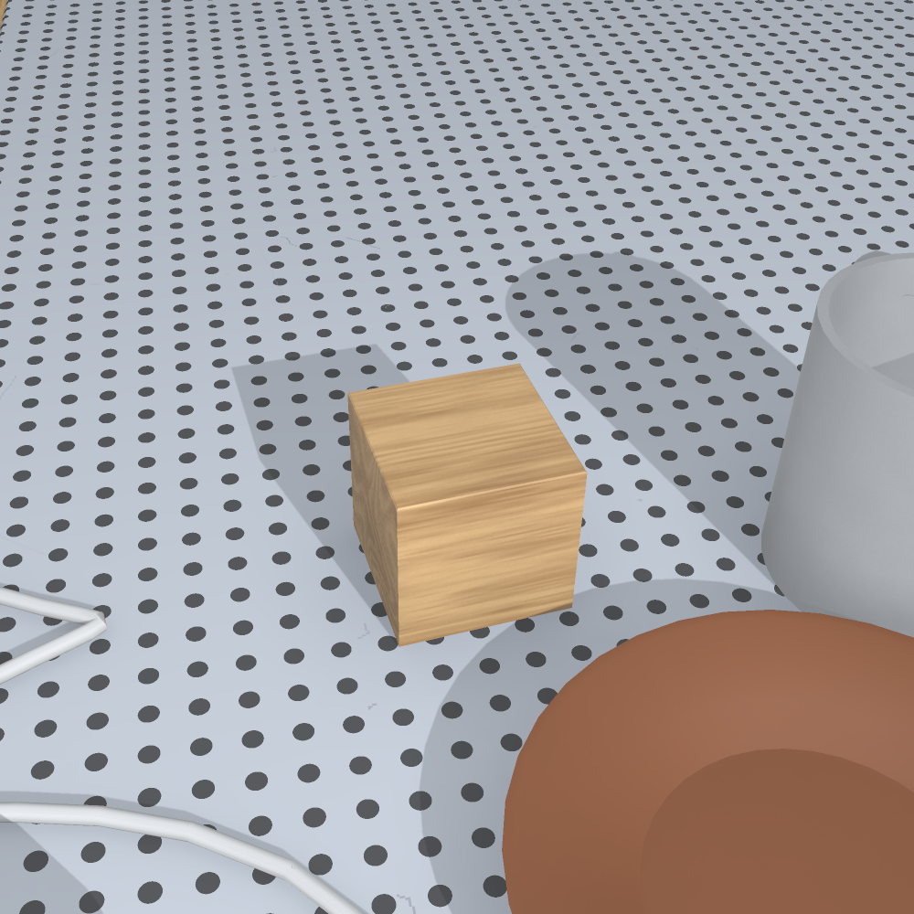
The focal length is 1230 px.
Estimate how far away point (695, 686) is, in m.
0.322
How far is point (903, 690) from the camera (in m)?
0.320
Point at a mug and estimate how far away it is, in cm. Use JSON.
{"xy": [851, 454], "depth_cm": 32.2}
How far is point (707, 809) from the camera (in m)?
0.304
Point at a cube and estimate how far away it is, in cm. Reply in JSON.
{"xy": [464, 502], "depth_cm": 32.0}
